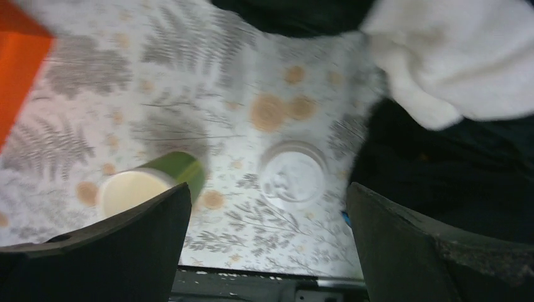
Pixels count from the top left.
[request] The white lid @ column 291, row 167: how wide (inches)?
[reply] 3.3 inches
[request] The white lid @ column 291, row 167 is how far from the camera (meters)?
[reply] 0.347 meters
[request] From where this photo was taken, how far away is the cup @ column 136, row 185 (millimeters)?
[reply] 253 millimeters
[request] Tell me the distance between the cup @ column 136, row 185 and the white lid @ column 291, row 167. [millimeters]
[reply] 180 millimeters
